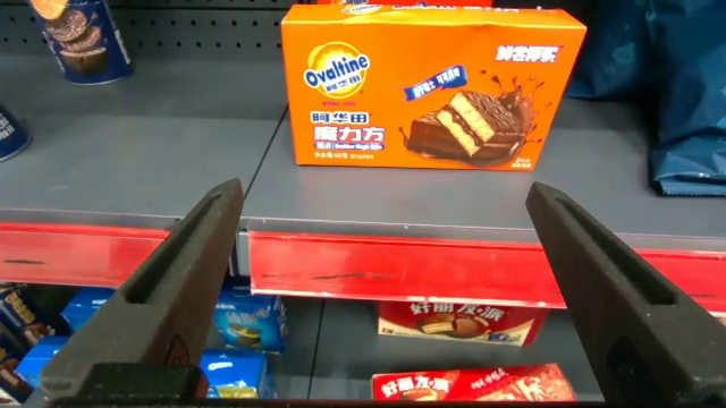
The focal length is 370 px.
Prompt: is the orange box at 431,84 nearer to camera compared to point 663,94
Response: yes

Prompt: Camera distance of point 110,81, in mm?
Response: It's 399 mm away.

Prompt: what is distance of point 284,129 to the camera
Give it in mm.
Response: I'd estimate 320 mm.

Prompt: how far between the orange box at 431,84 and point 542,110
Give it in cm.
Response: Around 8.0 cm, point to point.

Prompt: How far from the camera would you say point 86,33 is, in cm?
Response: Roughly 36.3 cm from the viewpoint.

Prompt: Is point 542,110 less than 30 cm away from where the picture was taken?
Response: yes

